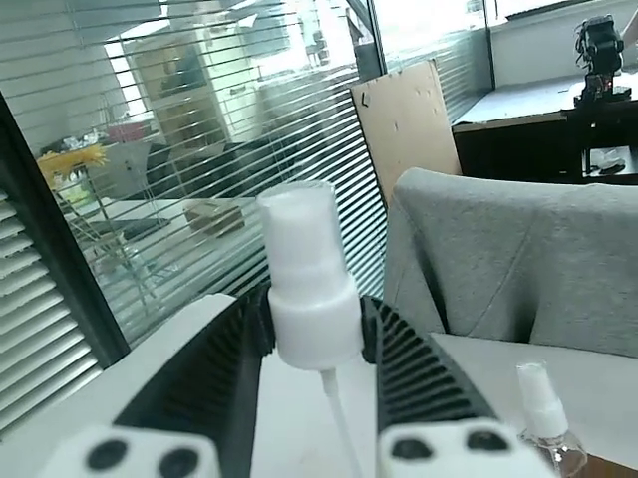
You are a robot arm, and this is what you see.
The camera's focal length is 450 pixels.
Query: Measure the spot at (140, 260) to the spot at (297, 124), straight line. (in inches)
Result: about 20.6 in
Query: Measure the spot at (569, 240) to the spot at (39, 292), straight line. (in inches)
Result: about 28.1 in
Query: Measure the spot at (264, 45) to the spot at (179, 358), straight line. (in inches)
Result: about 42.4 in
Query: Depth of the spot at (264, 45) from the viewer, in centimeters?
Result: about 105.4 cm
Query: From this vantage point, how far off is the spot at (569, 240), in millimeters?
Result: about 443 mm
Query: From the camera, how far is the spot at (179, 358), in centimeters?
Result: about 9.9 cm
